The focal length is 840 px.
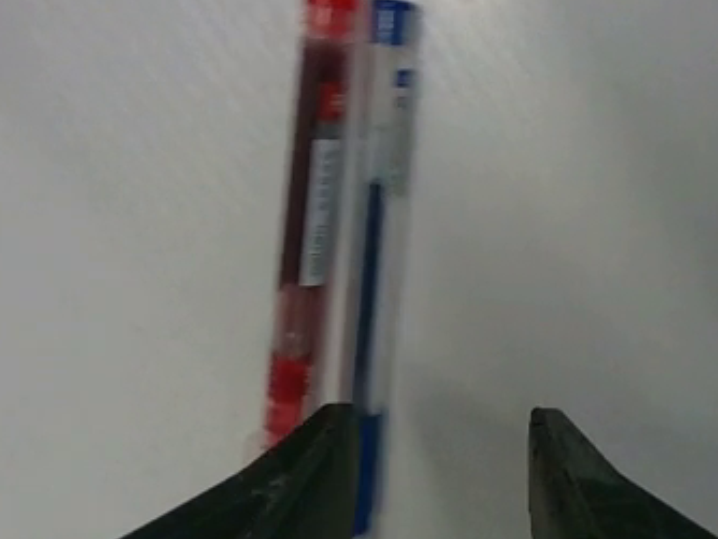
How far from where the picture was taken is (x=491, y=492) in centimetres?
18.4

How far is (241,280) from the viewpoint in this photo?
183 millimetres

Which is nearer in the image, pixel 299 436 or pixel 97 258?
pixel 299 436

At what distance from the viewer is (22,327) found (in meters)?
0.199

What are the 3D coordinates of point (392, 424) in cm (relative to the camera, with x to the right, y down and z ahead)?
(0.8, 3.4, 18.5)

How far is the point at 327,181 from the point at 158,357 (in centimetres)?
5.8

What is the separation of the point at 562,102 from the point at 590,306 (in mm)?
41

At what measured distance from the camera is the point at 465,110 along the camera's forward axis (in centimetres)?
16.3

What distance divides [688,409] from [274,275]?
0.302 feet

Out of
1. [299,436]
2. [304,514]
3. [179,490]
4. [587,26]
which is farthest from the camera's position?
[179,490]

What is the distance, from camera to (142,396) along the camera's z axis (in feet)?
0.645

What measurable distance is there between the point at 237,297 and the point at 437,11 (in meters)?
0.072

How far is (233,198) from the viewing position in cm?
17.9

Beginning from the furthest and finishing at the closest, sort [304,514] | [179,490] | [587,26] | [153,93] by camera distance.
[179,490] > [153,93] > [587,26] > [304,514]

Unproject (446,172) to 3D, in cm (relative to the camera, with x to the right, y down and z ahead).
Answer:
(1.7, -1.9, 16.7)

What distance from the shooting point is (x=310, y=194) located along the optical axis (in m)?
0.168

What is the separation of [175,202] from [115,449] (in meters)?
0.063

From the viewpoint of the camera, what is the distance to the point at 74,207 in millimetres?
187

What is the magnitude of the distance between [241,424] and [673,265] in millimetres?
101

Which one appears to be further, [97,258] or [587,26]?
[97,258]

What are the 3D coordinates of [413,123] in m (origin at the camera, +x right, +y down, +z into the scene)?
(0.011, -0.028, 0.166)

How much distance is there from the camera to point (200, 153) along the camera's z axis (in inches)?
6.98
